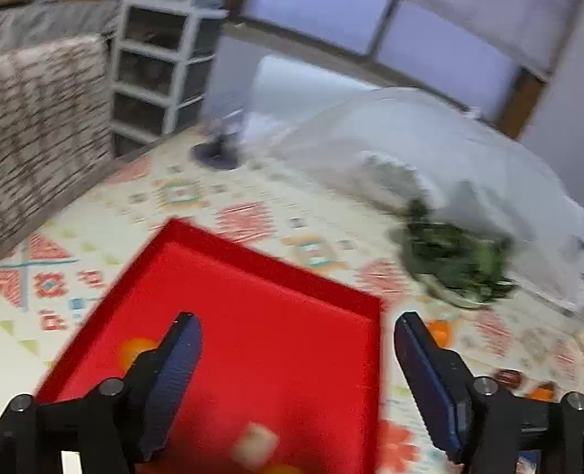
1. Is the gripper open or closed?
The gripper is open, with its two black fingers apart.
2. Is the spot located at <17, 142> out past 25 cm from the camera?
Yes
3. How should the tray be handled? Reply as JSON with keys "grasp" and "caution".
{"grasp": "hold it by the raised rim", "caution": "keep it level so the items inside don't roll"}
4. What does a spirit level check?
Whether a surface is level
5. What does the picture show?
Two black gripper fingers reach over a table with a patterned cover, where a red tray holds a few yellow and pale items and other small objects and something green lie to the right.
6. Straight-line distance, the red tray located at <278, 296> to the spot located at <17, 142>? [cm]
Looks like 46.5 cm.
